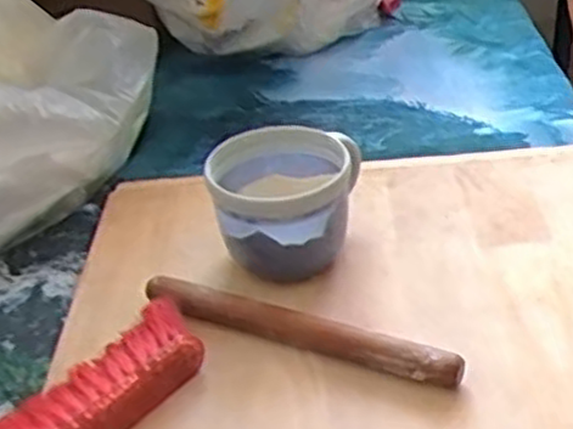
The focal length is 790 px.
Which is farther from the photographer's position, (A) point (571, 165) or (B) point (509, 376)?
(A) point (571, 165)

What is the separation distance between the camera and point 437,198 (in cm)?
76.5

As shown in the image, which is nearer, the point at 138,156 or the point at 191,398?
the point at 191,398

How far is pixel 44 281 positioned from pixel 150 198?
138 millimetres

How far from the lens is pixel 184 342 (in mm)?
581

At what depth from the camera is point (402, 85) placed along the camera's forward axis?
99.7 centimetres

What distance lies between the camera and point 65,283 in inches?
28.45

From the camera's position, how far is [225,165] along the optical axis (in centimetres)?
68.7

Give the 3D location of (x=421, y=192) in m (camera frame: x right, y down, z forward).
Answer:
(0.134, -0.022, 0.774)

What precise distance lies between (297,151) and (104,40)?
0.260 metres

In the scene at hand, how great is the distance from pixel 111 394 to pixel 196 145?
0.426 meters

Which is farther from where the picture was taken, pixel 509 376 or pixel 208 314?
pixel 208 314

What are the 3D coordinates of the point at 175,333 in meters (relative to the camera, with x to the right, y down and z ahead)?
(-0.082, 0.089, 0.589)

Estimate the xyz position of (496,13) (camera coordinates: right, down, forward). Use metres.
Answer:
(0.309, -0.295, 1.155)

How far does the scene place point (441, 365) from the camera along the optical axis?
54.4 centimetres

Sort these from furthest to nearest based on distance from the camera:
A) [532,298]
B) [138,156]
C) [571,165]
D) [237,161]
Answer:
1. [138,156]
2. [571,165]
3. [237,161]
4. [532,298]

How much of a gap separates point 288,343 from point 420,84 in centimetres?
50.8

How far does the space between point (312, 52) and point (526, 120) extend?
13.23 inches

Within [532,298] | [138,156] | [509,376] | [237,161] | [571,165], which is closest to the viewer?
[509,376]

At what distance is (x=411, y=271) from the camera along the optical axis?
676mm

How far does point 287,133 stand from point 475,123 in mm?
289

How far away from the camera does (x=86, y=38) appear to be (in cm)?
82.5

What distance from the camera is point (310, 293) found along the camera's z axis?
0.662 meters
